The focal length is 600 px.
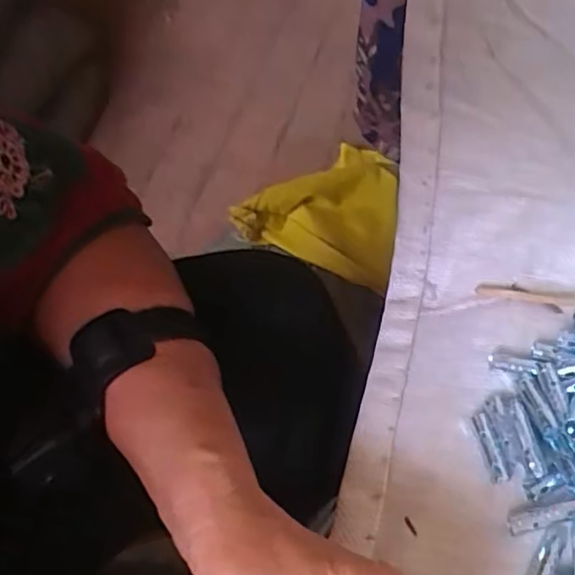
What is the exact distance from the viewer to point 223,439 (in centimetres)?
26.8

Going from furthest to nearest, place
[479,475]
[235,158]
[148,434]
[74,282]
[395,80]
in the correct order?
[235,158], [395,80], [74,282], [479,475], [148,434]

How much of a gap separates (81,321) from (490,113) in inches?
9.14

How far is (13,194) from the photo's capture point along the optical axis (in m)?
0.322

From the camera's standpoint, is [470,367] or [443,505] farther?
[470,367]

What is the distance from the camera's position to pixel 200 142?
1639mm

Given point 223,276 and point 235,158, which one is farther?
point 235,158

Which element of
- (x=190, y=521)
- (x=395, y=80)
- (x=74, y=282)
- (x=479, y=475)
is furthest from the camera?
(x=395, y=80)

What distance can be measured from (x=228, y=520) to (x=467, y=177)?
0.227m

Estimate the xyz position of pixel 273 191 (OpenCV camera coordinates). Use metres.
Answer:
(-0.016, -0.149, 0.998)

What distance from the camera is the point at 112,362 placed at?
300mm

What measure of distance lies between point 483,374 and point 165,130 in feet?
4.833

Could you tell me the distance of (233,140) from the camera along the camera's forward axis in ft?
5.266

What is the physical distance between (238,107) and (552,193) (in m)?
1.369

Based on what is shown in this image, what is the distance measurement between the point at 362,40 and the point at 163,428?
0.284 m

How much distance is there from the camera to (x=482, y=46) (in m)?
0.274

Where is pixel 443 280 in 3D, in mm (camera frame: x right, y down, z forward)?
(100, -4, 373)

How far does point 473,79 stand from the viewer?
0.292 metres

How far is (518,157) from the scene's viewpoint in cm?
31.5

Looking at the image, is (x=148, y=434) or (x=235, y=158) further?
(x=235, y=158)

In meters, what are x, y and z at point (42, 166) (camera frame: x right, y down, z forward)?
(-0.119, -0.058, 0.337)

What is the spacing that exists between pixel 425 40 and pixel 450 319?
159 millimetres

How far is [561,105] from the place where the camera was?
278 millimetres
